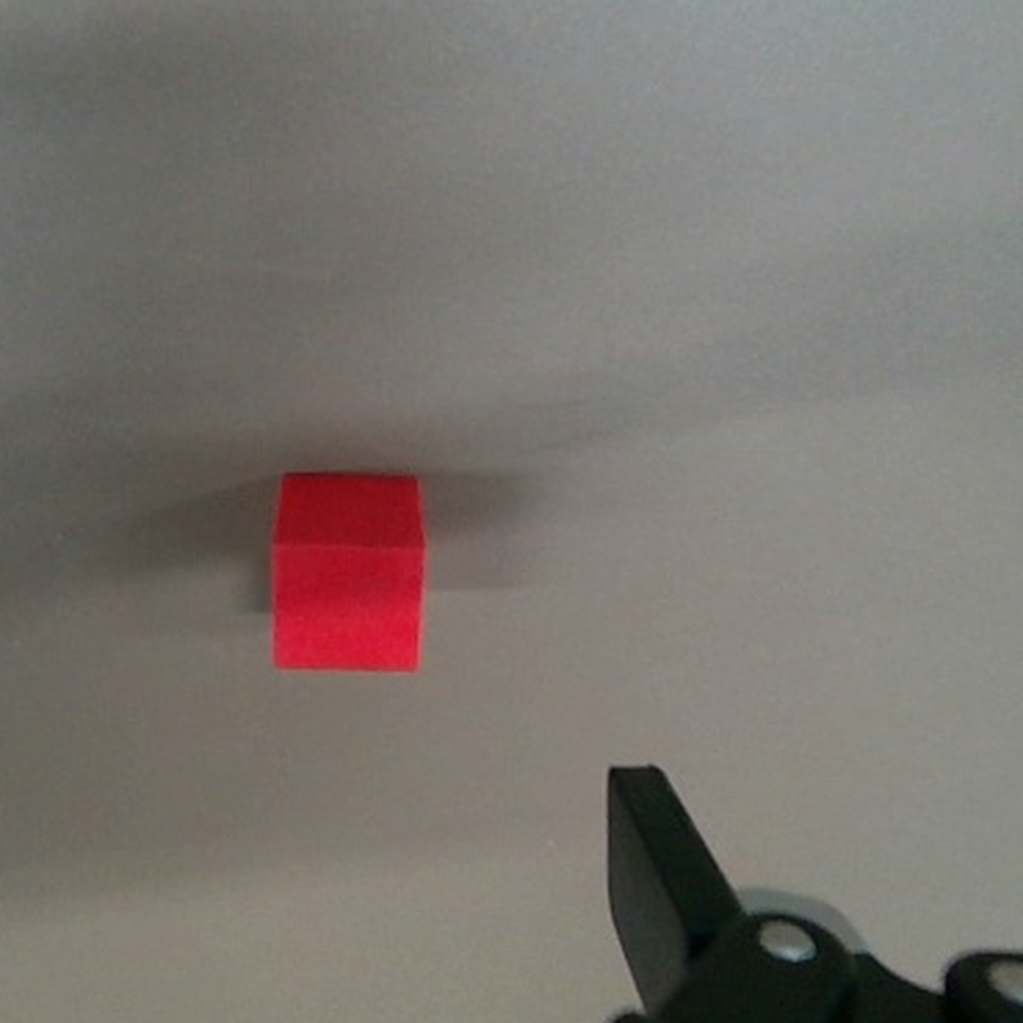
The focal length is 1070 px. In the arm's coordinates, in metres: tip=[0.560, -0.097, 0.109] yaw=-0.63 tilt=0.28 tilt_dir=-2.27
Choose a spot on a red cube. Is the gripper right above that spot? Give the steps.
Red cube: at (346, 570)
Where the gripper would land: (324, 475)
Offset right in the image ≈ 0.006 m
Offset up in the image ≈ -0.012 m
Image right, in the arm's axes = (cos(yaw), sin(yaw)) = (cos(-0.63), sin(-0.63)) = (0.808, -0.589)
Image up, in the arm's axes = (-sin(yaw), cos(yaw)) = (0.589, 0.808)
Move = offset right × image right + offset up × image up = 0.006 × (0.808, -0.589) + (-0.012) × (0.589, 0.808) = (-0.002, -0.013) m
Goal = tip + move = (0.560, -0.097) + (-0.002, -0.013) = (0.558, -0.110) m
Distance to move = √((-0.002)² + (-0.013)²) = 0.013 m
Lined up (within 0.02 m)? 0.013 < 0.02, so yes
